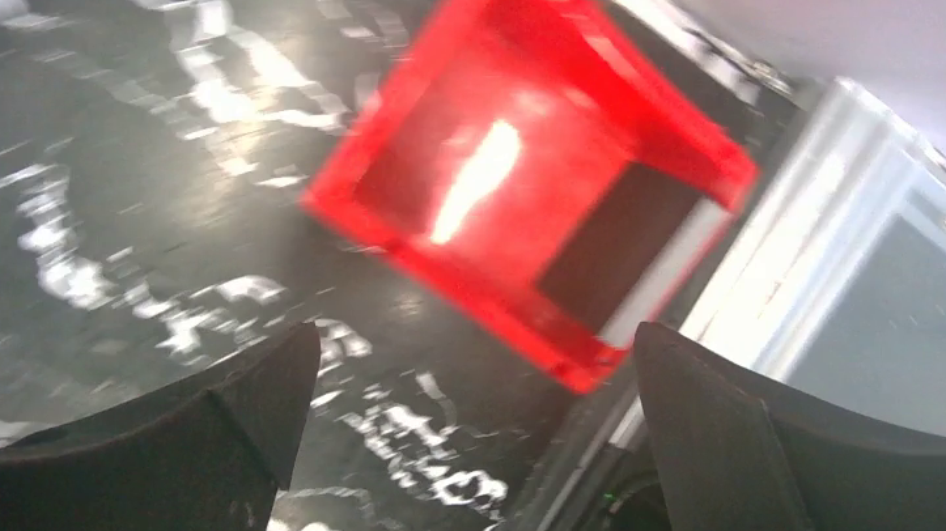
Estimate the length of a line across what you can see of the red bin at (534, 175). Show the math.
Real span ≈ 11.8 cm
Edge pixels: (450, 299), (633, 46)
Span in the image = √((633 − 450)² + (299 − 46)²) = 312 px
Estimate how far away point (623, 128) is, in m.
0.274
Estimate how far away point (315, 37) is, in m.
0.258
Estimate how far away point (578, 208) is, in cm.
30.6
